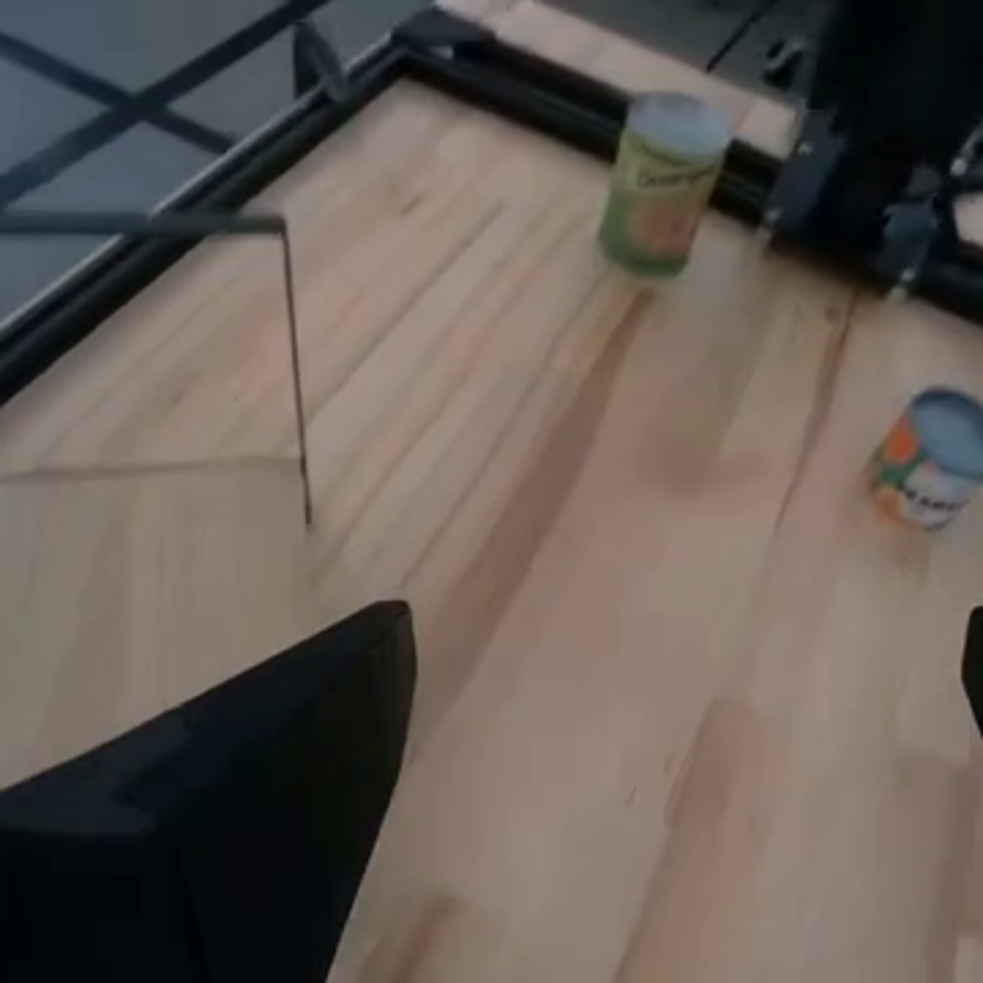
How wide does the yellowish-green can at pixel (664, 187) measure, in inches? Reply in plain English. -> Measured across, the yellowish-green can at pixel (664, 187) comes to 2.5 in.
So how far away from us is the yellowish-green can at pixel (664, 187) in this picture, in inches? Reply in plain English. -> The yellowish-green can at pixel (664, 187) has a depth from the camera of 22.0 in.
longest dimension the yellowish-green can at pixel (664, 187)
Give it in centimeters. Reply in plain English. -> Physically, the yellowish-green can at pixel (664, 187) is about 11.4 cm in length.
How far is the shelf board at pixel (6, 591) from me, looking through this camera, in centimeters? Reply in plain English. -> The distance between the lens and the shelf board at pixel (6, 591) is 34.7 cm.
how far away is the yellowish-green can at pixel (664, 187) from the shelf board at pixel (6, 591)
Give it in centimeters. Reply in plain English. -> The vector from the shelf board at pixel (6, 591) to the yellowish-green can at pixel (664, 187) has a length of 41.6 cm.
